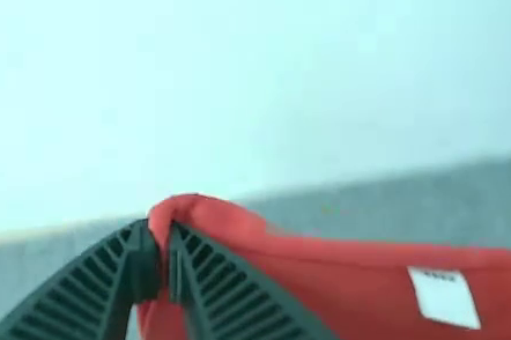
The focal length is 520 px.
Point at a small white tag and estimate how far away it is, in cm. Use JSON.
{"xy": [442, 292], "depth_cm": 15.2}
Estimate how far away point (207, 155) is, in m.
0.547
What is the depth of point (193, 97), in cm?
50.7
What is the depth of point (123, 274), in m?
0.110
